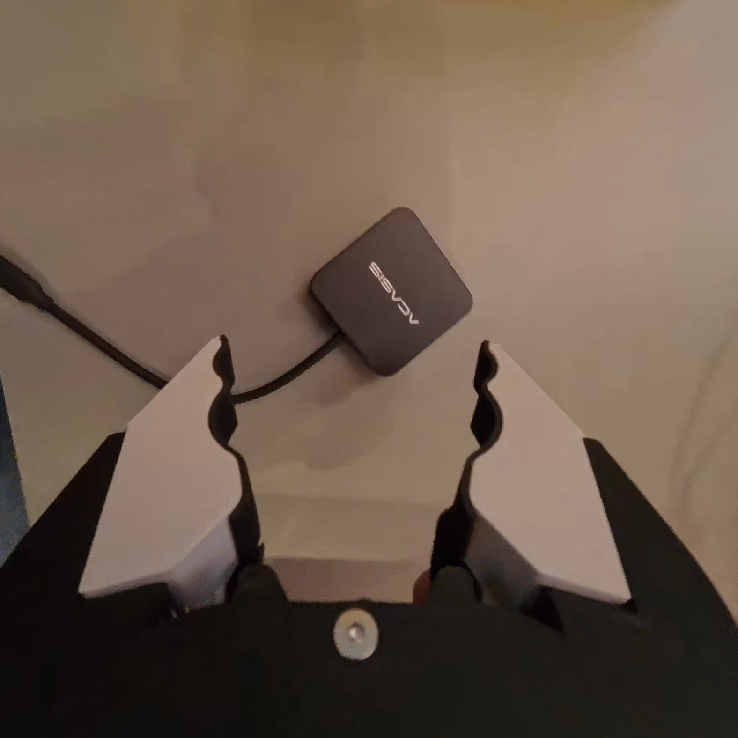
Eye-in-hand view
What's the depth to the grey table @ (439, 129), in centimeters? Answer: ~18.6 cm
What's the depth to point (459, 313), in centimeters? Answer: ~18.6 cm
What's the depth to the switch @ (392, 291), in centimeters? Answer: ~17.9 cm
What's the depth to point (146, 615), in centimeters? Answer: ~5.3 cm
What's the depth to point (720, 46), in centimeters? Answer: ~20.4 cm
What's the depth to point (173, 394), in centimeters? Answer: ~9.7 cm
